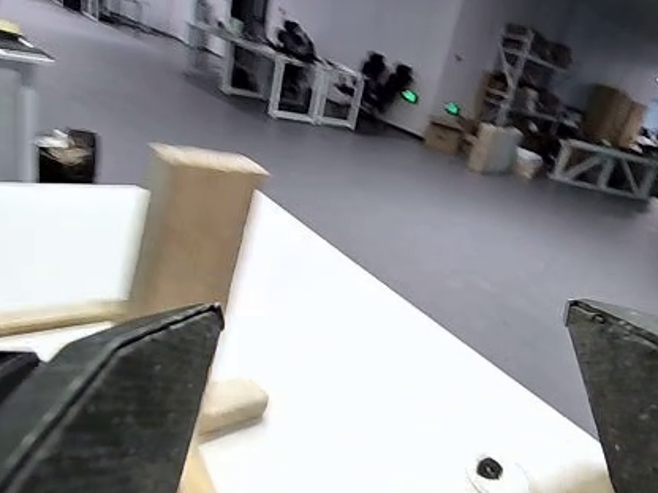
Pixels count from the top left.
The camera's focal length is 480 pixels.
(1) What distance separates point 245,402 from the camera?
Solution: 38.4 centimeters
(2) which is nearer, point 106,430 or point 366,463
Solution: point 106,430
(3) Does the camera see point 51,449 from a shorter distance than point 166,321? (Y/N)
Solution: Y
(4) Guess how far point 260,425 is from the lens.
Solution: 38.3 centimeters
(5) How far from the camera would you say point 171,386 is?
Solution: 8.2 centimeters
(6) How far is point 51,449 from point 106,430?
Solution: 0.9 centimeters
(7) Please compute the straight-line distance between point 171,386 and point 245,402.
Solution: 32.1 centimeters
